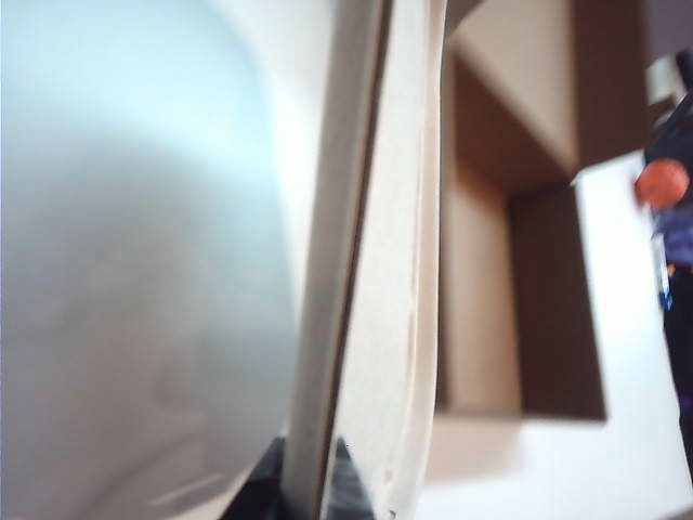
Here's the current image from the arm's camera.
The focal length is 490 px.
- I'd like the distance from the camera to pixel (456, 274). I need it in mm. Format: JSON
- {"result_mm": 343}
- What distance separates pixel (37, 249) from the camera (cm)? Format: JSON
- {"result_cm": 15.2}
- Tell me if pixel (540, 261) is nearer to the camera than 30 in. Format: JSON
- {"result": true}
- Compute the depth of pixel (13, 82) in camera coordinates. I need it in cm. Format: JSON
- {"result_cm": 15.4}
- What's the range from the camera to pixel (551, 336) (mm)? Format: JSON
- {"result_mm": 380}
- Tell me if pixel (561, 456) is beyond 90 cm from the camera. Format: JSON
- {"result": false}
